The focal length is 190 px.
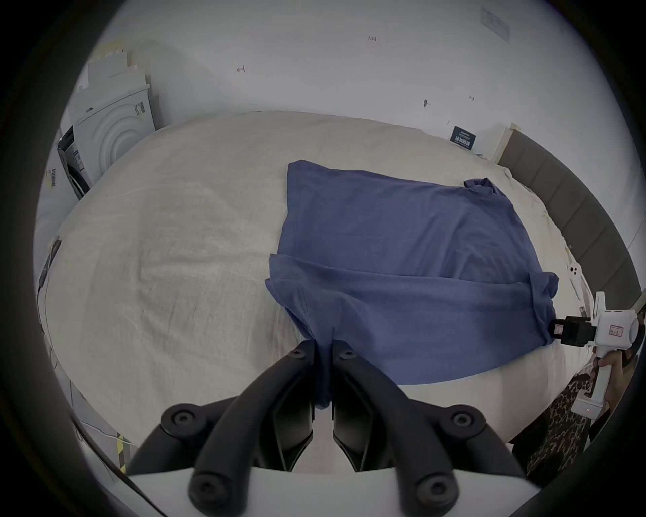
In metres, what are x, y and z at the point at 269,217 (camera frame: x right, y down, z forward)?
(-0.074, -0.057, 0.250)

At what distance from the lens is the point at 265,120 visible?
0.58m

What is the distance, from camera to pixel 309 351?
94 millimetres

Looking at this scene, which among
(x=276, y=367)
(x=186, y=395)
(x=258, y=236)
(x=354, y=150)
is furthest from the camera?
(x=354, y=150)

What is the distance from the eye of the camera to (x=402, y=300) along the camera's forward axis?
18.2 cm

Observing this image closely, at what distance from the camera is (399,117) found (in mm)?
779

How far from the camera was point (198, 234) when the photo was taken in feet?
0.73

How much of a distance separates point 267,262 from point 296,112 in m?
0.85

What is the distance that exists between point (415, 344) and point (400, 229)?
160 mm

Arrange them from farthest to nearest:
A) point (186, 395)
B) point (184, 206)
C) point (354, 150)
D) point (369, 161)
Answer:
point (354, 150) > point (369, 161) > point (184, 206) > point (186, 395)

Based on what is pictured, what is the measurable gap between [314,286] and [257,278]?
0.212 ft

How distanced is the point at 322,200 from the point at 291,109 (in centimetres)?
88.4

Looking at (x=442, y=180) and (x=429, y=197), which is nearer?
(x=429, y=197)

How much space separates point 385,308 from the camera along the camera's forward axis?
0.18m

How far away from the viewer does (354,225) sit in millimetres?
253

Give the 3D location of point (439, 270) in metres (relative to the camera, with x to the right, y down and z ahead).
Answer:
(0.150, 0.015, 0.217)

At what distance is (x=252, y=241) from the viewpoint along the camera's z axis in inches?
8.84

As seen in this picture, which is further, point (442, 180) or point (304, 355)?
point (442, 180)

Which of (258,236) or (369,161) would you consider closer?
(258,236)

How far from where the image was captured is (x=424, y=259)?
8.98 inches

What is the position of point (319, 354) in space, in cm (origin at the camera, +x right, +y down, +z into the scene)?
(-0.2, 5.4, 9.9)

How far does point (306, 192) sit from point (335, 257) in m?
0.12

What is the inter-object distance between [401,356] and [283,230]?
0.638ft
